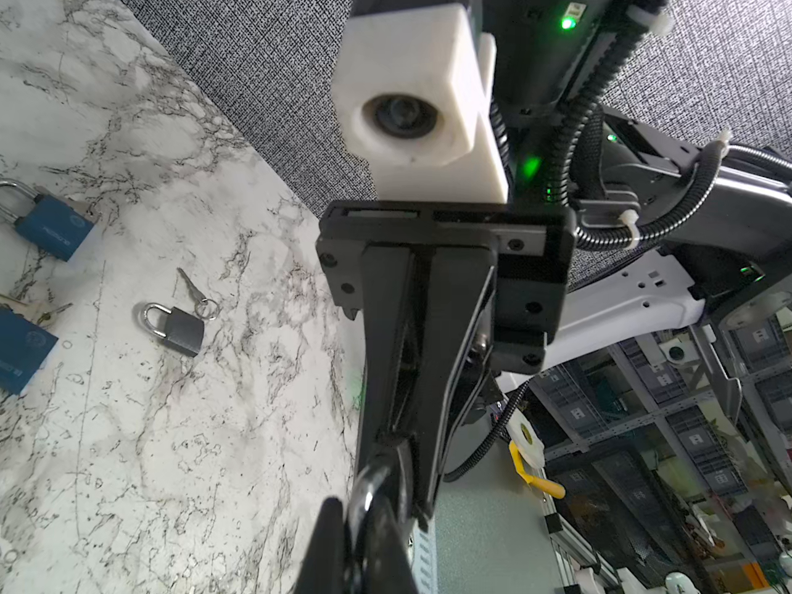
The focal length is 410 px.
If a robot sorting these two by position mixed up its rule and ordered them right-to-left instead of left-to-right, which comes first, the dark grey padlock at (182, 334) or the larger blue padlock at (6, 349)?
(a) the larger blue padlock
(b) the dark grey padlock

(b)

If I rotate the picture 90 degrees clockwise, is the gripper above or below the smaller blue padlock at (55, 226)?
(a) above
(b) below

(b)

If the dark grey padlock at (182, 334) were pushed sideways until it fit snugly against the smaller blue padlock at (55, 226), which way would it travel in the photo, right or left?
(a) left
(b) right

(a)

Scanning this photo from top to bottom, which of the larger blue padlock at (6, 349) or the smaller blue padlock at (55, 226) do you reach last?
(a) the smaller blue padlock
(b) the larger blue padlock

(b)

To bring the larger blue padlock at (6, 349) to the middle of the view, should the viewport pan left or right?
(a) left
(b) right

(a)

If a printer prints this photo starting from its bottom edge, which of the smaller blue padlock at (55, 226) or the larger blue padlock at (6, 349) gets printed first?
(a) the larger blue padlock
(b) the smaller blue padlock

(a)

